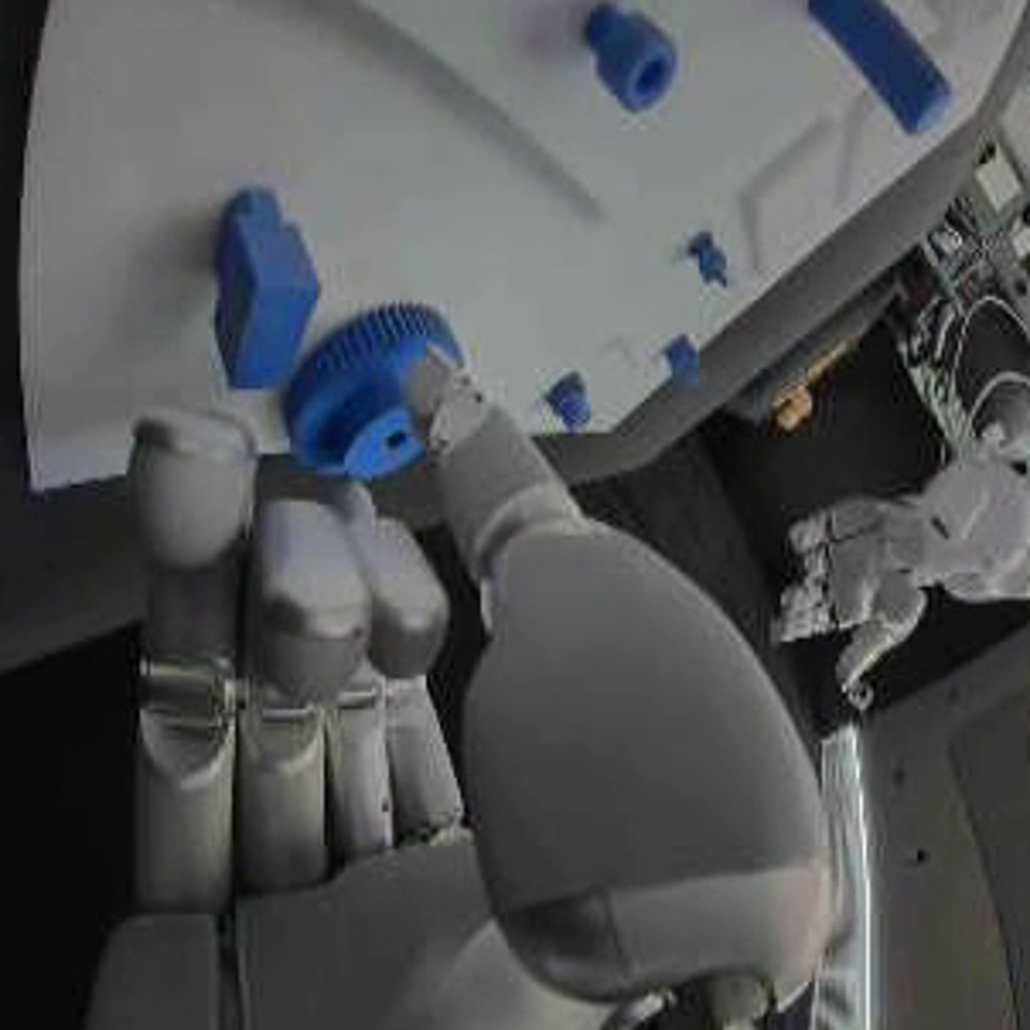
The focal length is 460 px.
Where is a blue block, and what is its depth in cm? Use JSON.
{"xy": [264, 284], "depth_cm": 6.3}
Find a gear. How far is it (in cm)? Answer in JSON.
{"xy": [370, 387], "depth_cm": 12.7}
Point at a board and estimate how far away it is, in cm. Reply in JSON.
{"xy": [451, 66], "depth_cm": 6.7}
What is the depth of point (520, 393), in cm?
22.0
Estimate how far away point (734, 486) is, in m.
2.575
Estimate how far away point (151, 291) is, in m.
0.076
